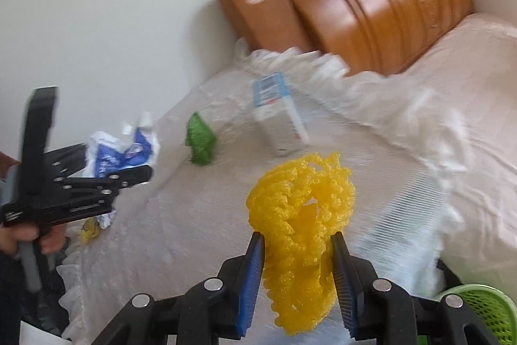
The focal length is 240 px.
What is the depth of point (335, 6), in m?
0.537
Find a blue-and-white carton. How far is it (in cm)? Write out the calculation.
Pixel: (280, 116)
Edge pixels: (258, 123), (296, 107)
Span in the image = sqrt((296 - 258)**2 + (123 - 107)**2) = 41 px
Physical span ~ 4.7 cm
Distance from the camera = focal length * physical span / span in the image = 240 * 4.7 / 41 = 27.5 cm
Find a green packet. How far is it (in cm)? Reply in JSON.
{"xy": [200, 139], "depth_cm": 35.3}
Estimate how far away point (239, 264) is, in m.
0.092
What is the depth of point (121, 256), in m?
0.317
